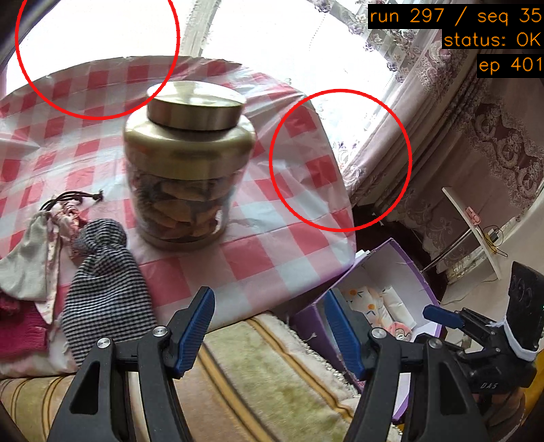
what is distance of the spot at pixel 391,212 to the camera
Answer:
1.597m
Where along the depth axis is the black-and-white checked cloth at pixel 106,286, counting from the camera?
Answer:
0.152m
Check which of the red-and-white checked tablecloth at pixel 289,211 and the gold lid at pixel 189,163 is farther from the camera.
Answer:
The red-and-white checked tablecloth
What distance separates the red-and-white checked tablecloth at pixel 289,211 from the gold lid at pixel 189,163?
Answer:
0.222m
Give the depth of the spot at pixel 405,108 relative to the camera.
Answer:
0.741m
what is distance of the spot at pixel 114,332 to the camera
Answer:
0.131m
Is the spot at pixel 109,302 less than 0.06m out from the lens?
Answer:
Nope
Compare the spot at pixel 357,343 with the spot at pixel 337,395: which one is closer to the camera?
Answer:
The spot at pixel 357,343
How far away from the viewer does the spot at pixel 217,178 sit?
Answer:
0.188m
